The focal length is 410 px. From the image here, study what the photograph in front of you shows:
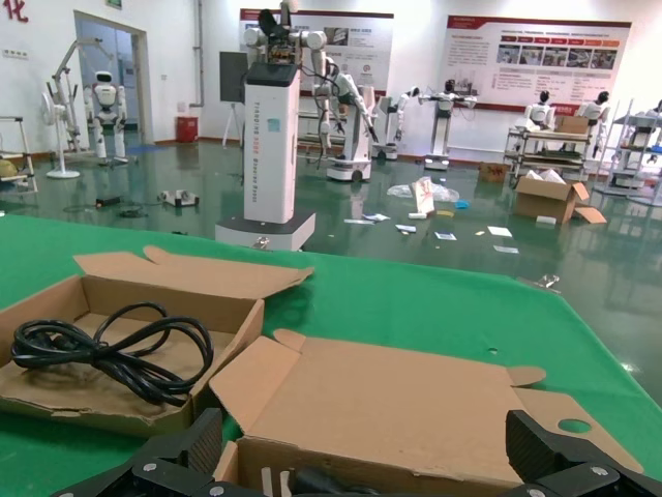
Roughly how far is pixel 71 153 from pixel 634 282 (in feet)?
21.682

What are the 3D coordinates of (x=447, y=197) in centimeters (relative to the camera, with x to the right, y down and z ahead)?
(140.2, -65.9, 498.0)

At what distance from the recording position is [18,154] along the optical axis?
4156 millimetres

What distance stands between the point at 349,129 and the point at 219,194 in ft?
6.708

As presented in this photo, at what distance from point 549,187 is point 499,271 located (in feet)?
6.784

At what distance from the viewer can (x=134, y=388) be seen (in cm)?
36.7

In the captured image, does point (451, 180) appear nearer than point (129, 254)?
No

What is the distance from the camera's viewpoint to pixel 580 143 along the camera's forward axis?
607.2 centimetres

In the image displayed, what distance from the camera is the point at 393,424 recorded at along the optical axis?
0.334m

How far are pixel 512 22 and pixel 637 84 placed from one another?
2.110 m

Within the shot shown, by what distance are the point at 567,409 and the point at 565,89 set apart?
7395 millimetres

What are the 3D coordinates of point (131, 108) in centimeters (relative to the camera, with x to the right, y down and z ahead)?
(-321.8, -228.0, 642.5)

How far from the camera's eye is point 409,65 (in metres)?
6.707

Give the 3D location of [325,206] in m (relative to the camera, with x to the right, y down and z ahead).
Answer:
(-0.085, -0.476, 4.367)

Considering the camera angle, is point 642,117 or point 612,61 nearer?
point 642,117

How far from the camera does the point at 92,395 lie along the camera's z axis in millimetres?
386

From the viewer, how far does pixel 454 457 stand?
0.300 metres

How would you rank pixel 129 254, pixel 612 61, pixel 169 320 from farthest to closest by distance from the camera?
pixel 612 61
pixel 129 254
pixel 169 320

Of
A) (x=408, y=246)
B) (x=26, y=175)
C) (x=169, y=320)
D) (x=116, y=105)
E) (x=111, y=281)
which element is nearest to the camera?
(x=169, y=320)

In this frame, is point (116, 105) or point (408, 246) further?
point (116, 105)

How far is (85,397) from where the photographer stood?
384 millimetres

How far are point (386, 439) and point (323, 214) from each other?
3782 mm

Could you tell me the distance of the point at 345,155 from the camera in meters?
5.658
